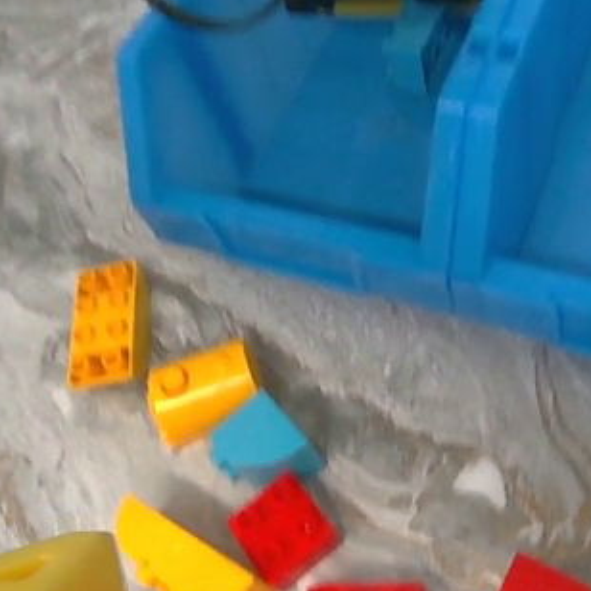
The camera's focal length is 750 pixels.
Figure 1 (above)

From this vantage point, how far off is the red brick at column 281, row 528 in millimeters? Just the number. 287
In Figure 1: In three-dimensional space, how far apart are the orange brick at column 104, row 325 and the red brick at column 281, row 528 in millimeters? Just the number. 133
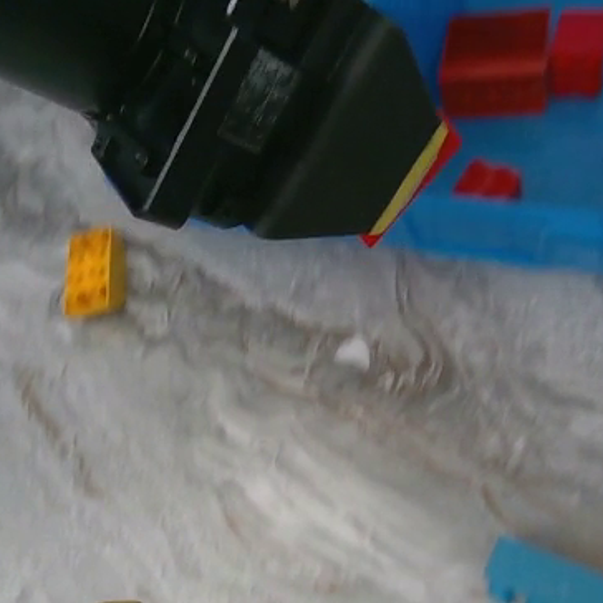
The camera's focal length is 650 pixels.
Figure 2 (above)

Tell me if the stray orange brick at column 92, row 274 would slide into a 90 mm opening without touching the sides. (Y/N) Y
